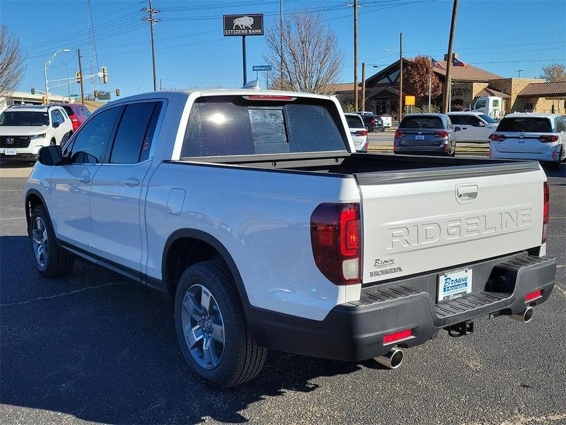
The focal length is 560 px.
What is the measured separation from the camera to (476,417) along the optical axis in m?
3.25

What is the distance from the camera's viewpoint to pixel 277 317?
3.06 meters

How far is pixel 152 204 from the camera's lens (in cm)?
397

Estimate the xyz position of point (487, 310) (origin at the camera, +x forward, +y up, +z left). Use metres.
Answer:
(3.34, -0.59, -1.22)

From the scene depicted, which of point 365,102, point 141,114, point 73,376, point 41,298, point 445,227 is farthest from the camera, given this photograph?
point 365,102

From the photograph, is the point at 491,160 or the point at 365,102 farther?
the point at 365,102

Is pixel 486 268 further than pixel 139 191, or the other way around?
pixel 139 191

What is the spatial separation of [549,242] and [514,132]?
9293mm

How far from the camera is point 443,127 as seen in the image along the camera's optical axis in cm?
1970

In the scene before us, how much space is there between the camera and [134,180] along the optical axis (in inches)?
166

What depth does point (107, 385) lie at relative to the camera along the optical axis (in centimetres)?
367

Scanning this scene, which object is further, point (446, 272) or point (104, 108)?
point (104, 108)

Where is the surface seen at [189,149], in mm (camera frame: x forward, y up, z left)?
(4223, 479, 703)

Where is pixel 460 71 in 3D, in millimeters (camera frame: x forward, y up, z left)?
(64812, 16371, -20597)

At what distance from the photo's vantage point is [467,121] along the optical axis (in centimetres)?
2861

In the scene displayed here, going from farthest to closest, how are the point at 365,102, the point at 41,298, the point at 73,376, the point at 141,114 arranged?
the point at 365,102 → the point at 41,298 → the point at 141,114 → the point at 73,376

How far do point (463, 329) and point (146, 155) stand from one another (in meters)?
2.58

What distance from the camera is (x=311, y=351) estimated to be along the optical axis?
9.90 ft

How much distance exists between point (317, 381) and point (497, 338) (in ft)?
5.31

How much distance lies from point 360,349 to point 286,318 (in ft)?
1.42

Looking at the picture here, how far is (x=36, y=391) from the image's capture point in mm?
3623

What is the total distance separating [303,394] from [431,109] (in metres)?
58.3

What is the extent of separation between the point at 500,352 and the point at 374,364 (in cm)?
98
